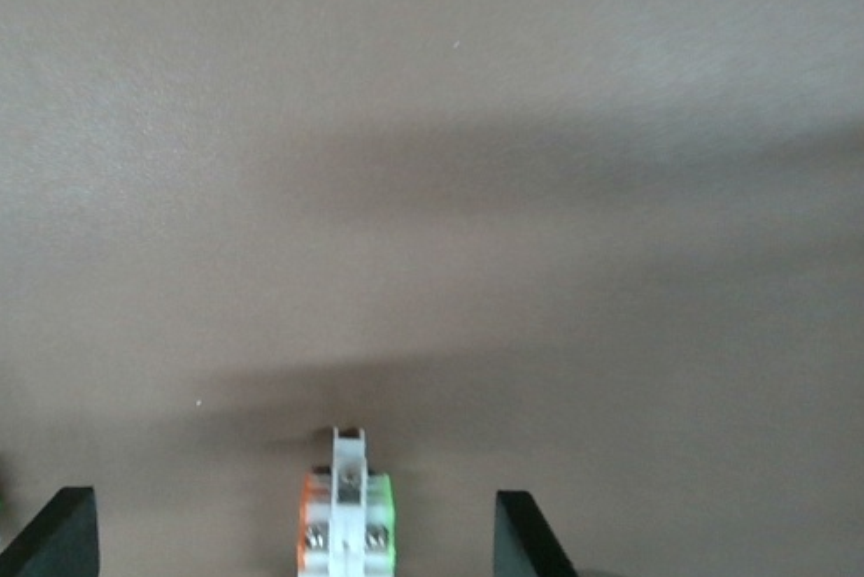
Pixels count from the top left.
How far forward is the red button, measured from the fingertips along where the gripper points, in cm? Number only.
4.4
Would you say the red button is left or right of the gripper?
right
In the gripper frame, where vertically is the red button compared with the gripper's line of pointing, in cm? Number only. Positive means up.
-3.0
